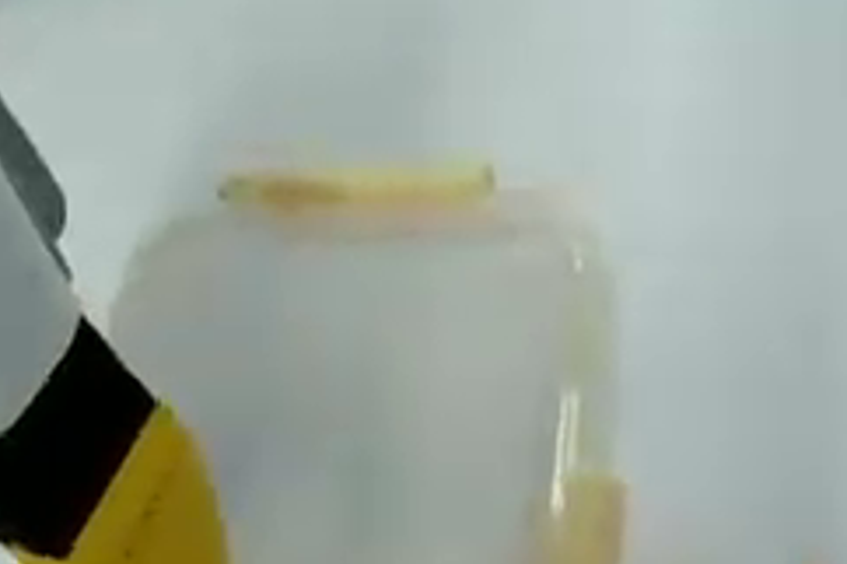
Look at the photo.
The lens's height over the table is 19.3 cm.
